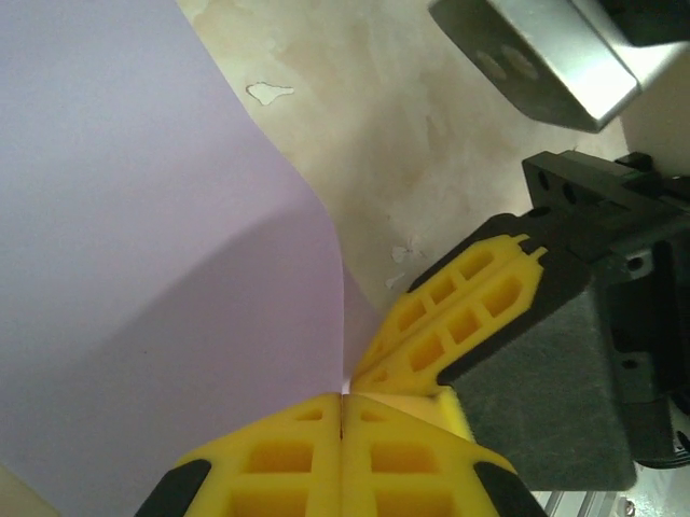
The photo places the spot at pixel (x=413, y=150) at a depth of 16.9 centimeters.
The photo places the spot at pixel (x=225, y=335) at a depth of 11.8 centimeters.
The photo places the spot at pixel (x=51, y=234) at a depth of 9.6 centimeters.
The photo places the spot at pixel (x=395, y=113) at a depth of 16.4 centimeters.
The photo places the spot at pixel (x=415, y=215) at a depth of 16.7 centimeters.
